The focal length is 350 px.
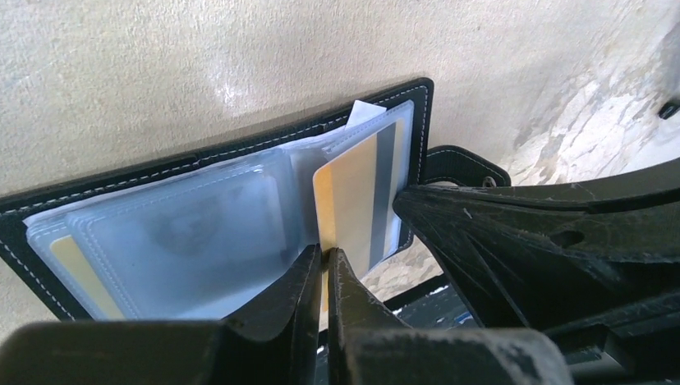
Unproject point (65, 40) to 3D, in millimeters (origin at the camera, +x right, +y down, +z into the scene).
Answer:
(-67, -37, 86)

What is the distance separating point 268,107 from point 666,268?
0.129 meters

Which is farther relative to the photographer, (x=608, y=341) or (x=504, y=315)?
(x=504, y=315)

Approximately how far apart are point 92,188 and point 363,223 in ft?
0.344

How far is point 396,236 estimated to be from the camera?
0.193m

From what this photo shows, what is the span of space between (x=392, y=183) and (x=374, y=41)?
0.212 ft

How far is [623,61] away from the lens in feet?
0.772

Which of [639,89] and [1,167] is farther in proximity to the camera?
[639,89]

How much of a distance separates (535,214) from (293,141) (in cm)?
9.2

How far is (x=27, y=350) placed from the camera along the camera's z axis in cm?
3.1

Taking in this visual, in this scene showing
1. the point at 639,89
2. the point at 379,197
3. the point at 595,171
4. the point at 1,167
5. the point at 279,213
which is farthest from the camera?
the point at 595,171

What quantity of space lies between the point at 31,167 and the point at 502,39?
0.609ft

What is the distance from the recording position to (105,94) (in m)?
0.096

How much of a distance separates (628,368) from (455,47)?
13.1cm

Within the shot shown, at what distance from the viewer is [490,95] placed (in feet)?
0.594

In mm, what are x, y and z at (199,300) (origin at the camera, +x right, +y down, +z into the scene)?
(-56, 43, 140)

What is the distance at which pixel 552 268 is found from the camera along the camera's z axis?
0.413 feet

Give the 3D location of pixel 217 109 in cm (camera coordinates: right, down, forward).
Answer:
(-3.9, -2.7, 11.3)

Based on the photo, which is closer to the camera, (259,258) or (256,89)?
(256,89)

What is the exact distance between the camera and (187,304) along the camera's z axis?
138 mm

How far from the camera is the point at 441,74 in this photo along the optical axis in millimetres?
156

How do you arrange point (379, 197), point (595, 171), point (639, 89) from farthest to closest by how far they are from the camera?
point (595, 171), point (639, 89), point (379, 197)

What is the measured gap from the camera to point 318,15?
11.4 centimetres
